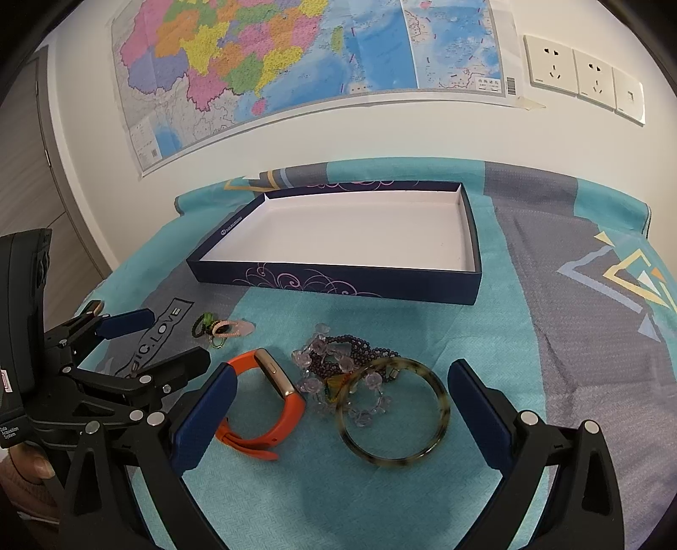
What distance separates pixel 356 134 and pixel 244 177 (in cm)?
24.6

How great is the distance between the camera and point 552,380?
0.384 ft

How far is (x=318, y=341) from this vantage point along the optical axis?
0.169m

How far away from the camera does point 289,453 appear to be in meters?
0.126

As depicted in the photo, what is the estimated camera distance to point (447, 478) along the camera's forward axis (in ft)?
0.323

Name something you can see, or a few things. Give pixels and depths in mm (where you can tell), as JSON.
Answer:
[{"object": "shallow navy box", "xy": [338, 283], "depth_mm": 207}, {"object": "map", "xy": [295, 63]}, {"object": "orange watch band", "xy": [292, 415]}, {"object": "tortoiseshell bangle", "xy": [440, 406]}]

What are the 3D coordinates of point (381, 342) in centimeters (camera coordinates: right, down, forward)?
(2.8, 3.4, 17.4)

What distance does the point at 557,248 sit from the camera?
7.97 inches

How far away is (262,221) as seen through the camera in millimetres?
362

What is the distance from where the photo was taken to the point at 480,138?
0.978ft

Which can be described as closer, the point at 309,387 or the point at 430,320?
the point at 309,387

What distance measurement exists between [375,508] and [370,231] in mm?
257

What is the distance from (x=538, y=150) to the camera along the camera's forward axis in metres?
0.266

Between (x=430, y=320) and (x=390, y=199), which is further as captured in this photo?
(x=390, y=199)

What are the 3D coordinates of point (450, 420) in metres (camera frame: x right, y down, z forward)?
(0.061, 0.071, 0.122)

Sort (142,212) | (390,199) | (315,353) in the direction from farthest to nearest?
(142,212), (390,199), (315,353)

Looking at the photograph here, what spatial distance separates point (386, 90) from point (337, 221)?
22.7 cm

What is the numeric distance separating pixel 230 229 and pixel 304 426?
0.281 meters
